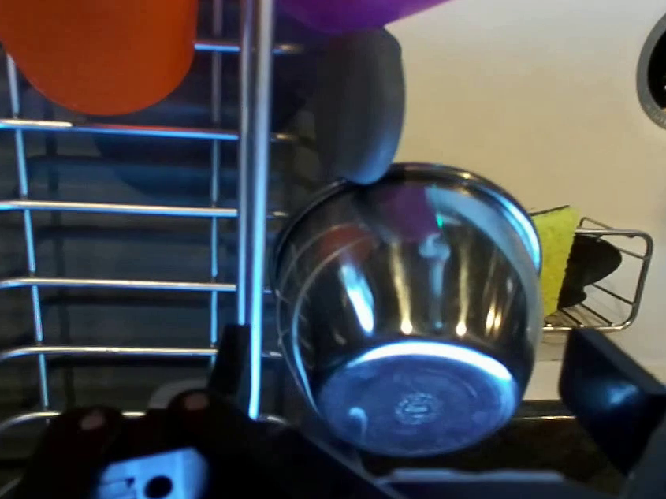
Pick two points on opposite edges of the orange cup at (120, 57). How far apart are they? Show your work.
Physical size ≈ 5.3 cm
Edge pixels: (12, 57), (192, 57)
Apparent size = 192 - 12 = 180 px
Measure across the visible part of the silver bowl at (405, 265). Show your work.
Physical size ≈ 8.7 cm
Edge pixels: (403, 164), (410, 455)
Apparent size = sqrt((410 - 403)^2 + (455 - 164)^2) = 291 px
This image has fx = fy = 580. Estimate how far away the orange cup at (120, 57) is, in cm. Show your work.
Distance = focal length * physical size / apparent size = 580 * 5.3 / 180 = 17.1 cm
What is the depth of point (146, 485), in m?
0.11
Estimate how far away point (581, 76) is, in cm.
49.3
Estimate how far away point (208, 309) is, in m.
0.27
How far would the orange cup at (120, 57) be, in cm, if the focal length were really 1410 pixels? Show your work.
Distance = focal length * physical size / apparent size = 1410 * 5.3 / 180 = 41.5 cm
